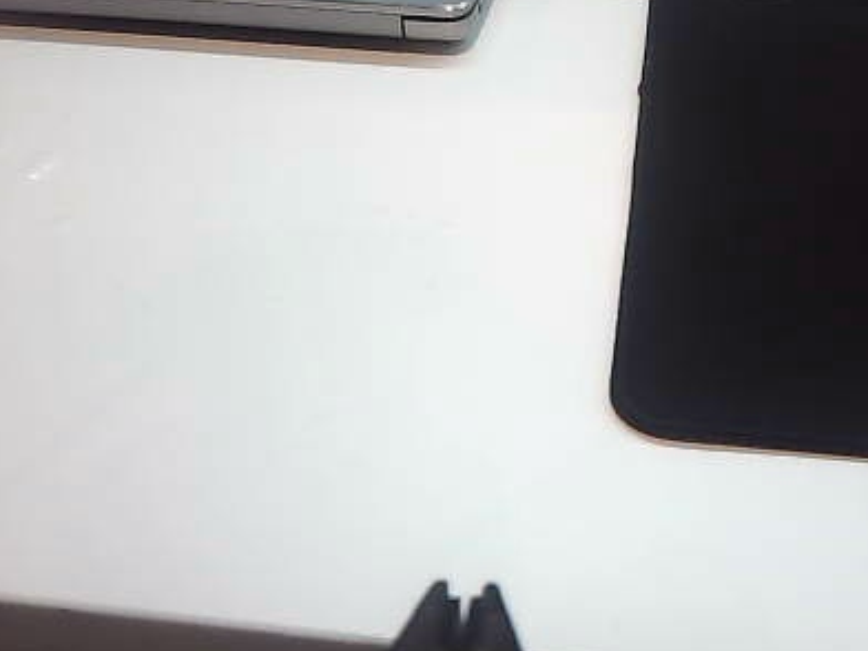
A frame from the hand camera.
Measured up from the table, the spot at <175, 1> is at 1.7 cm.
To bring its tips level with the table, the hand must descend 11.1 cm.
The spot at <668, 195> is 0.0 cm above the table.
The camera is 20.0 cm above the table.
